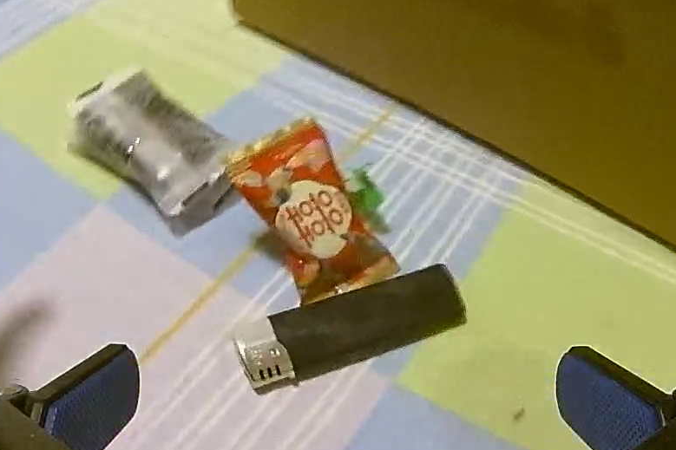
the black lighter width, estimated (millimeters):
25
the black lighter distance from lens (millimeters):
220
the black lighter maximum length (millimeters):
82
